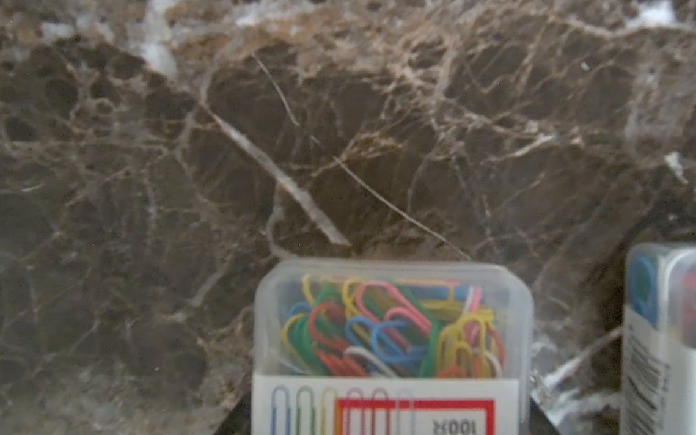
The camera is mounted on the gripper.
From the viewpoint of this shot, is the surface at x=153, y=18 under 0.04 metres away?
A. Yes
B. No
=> B.
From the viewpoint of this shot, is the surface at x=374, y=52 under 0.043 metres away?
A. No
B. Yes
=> A.
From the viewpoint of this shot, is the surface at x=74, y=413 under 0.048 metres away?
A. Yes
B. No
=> B.
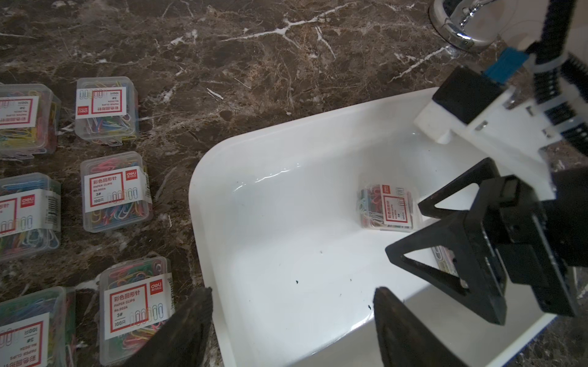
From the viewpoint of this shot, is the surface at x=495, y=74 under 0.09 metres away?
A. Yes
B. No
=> B.
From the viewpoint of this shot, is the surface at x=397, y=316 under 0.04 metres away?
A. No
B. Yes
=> A.
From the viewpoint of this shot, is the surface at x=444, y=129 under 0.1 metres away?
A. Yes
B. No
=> B.
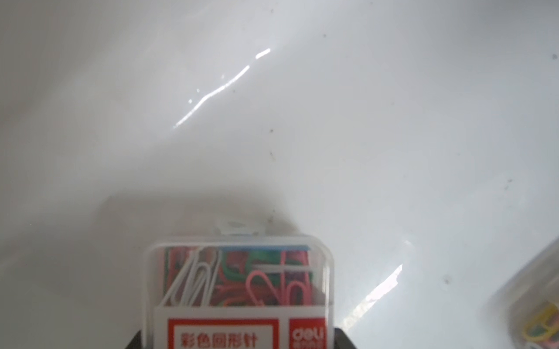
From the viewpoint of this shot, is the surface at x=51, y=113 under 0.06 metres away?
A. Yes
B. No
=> B.
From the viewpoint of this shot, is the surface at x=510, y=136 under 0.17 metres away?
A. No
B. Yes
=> B.
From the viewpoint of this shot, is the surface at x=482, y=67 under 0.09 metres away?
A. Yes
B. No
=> B.
